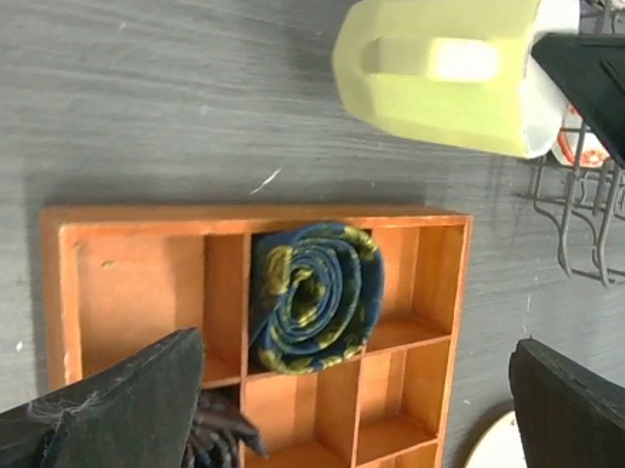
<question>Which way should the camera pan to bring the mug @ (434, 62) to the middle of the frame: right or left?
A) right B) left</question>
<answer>A</answer>
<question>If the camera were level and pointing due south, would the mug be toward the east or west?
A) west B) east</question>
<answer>A</answer>
